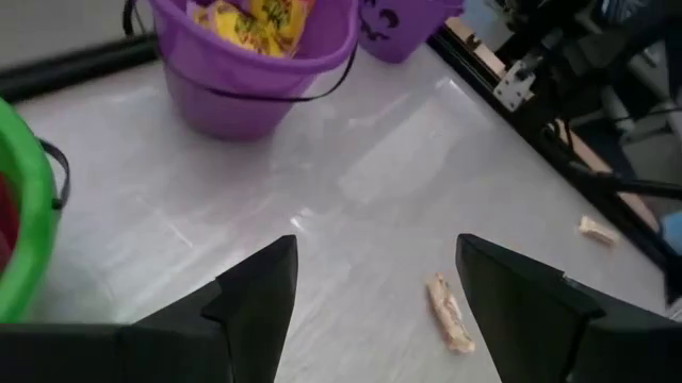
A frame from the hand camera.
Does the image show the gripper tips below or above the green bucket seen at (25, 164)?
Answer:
Below.
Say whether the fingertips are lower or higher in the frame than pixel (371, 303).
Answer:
Higher.
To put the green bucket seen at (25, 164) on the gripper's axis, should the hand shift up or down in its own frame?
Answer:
up
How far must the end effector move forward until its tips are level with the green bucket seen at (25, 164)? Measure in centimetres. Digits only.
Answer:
3.3
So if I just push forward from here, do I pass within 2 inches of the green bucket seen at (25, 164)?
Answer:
No.
